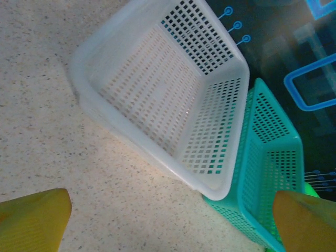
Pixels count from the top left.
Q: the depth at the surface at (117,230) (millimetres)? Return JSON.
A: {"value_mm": 279}
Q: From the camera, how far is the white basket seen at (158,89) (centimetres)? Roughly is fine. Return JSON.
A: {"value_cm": 39}
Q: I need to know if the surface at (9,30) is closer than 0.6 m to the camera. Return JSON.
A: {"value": true}
